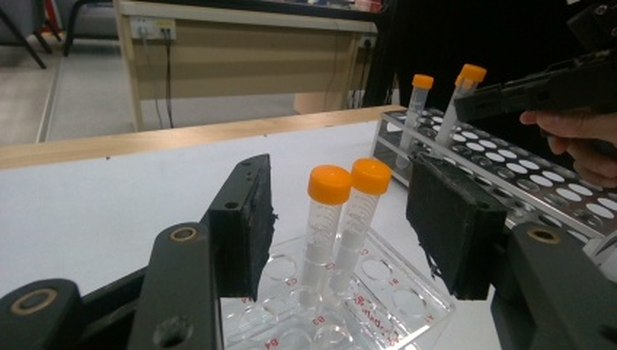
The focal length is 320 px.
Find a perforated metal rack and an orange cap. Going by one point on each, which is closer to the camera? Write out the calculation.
Perforated metal rack: at (549, 197), depth: about 26.1 cm
Orange cap: at (331, 178), depth: about 15.0 cm
Compare the depths: 15.0 < 26.1
Closer to the camera: orange cap
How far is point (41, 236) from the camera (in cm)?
24.9
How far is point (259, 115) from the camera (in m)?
2.33
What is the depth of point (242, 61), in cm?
154.2
